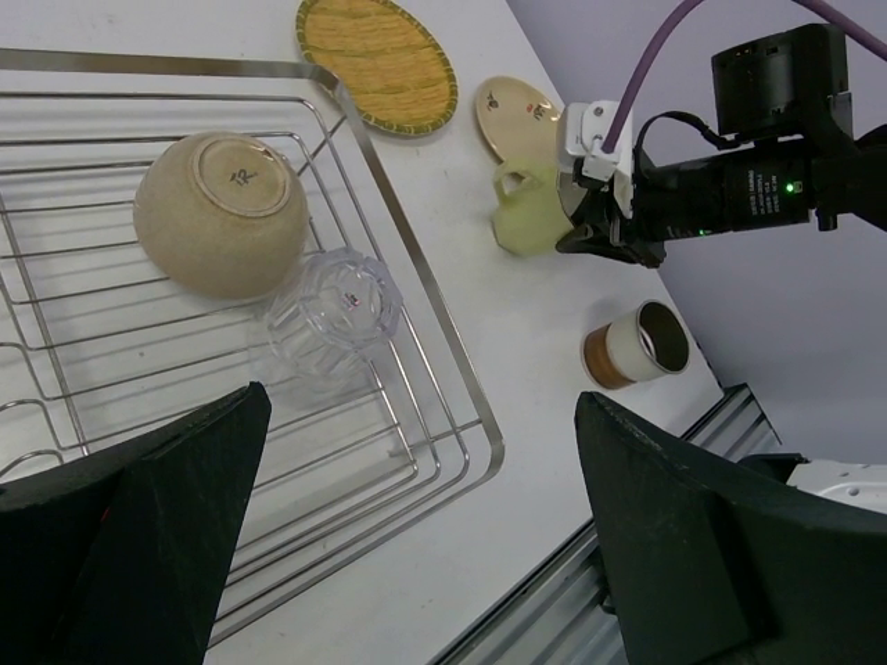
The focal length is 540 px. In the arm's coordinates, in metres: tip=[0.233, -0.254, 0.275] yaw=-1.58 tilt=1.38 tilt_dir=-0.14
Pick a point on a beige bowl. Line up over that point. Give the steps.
Beige bowl: pixel (219, 211)
Going straight down, the gripper lands at: (219, 513)
Gap right in the picture ≈ -0.048 m
Gap up in the picture ≈ 0.163 m
Picture right, in the arm's axes = (cos(yaw), sin(yaw)) = (cos(-1.58), sin(-1.58)) = (-0.009, -1.000)
Picture up, in the arm's axes = (-sin(yaw), cos(yaw)) = (1.000, -0.009)
Move = gap right × picture right + gap up × picture up = -0.048 × (-0.009, -1.000) + 0.163 × (1.000, -0.009) = (0.163, 0.047) m
New position = tip + move = (0.233, -0.254) + (0.163, 0.047) = (0.396, -0.207) m
Length of the move = √(0.163² + 0.047²) = 0.170 m
Already lined up (within 0.02 m)? 0.170 ≥ 0.02, so no
